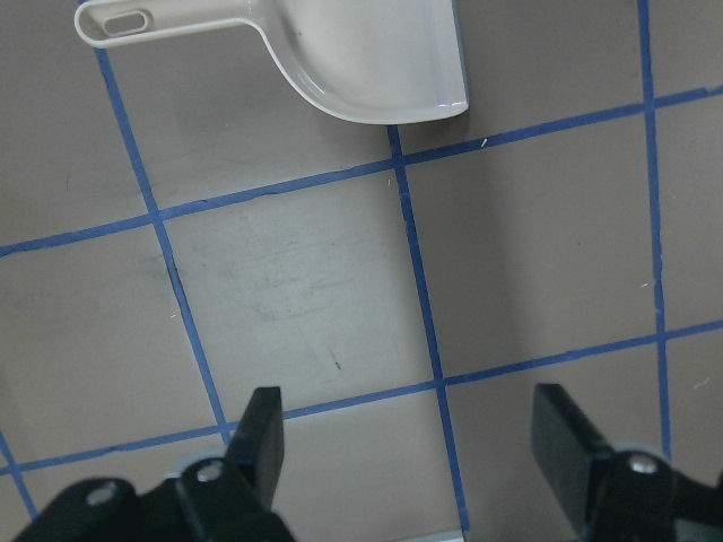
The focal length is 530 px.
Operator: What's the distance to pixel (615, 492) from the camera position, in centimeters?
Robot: 9.1
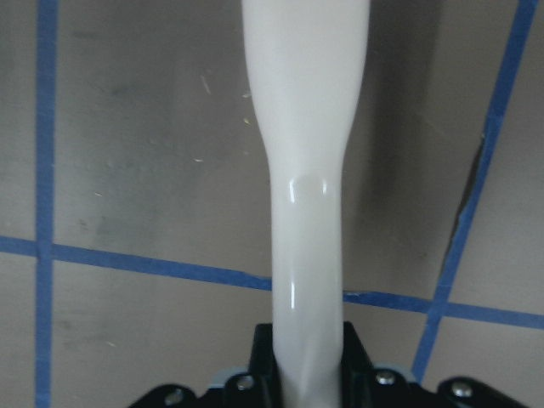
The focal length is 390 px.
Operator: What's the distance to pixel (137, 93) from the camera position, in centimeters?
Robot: 20.4
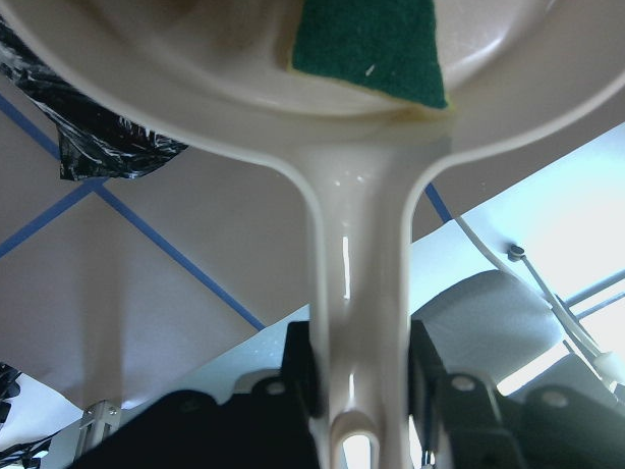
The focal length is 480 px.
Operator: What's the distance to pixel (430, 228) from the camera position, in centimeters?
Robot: 49.3
